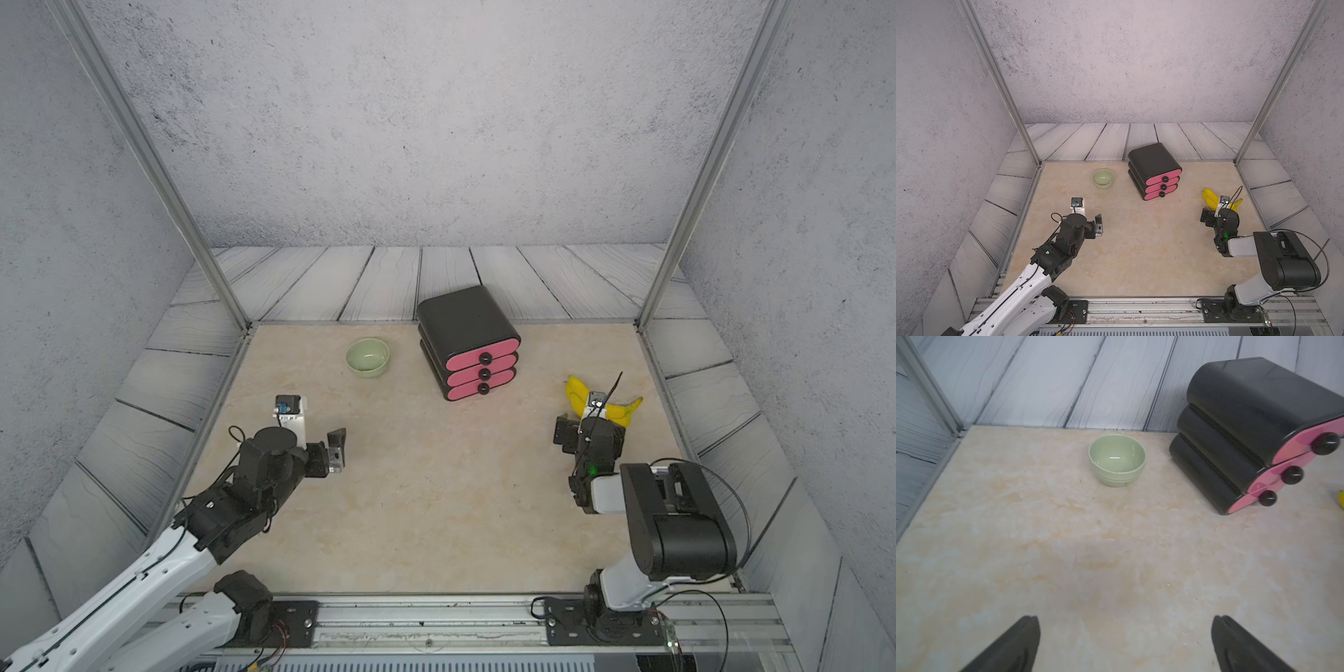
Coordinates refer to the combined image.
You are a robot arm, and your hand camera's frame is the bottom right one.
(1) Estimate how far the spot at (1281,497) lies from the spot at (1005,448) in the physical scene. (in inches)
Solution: about 24 in
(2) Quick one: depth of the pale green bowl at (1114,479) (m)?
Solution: about 0.36 m
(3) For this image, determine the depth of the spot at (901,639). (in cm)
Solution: about 22 cm
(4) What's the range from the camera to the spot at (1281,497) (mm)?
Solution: about 414 mm
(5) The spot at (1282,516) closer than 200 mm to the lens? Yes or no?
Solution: no
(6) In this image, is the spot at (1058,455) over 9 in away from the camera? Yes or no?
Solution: yes
